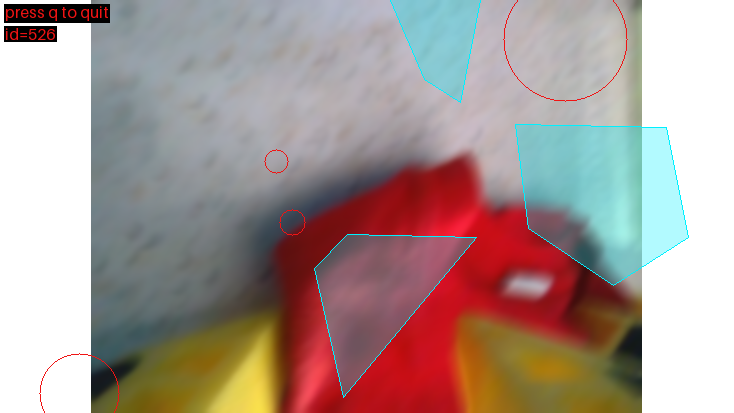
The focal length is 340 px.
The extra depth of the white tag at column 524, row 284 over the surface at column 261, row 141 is 7 cm.
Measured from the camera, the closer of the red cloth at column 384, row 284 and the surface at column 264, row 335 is the surface at column 264, row 335.
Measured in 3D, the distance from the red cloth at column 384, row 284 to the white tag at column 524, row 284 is 10 cm.
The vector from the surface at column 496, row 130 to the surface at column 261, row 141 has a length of 12 cm.
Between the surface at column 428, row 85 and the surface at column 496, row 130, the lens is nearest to the surface at column 428, row 85.
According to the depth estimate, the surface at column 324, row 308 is 9 cm from the camera.
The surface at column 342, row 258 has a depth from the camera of 9 cm.
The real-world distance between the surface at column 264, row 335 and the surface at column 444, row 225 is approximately 6 cm.
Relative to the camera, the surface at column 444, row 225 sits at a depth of 10 cm.
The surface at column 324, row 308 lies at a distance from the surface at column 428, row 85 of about 9 cm.
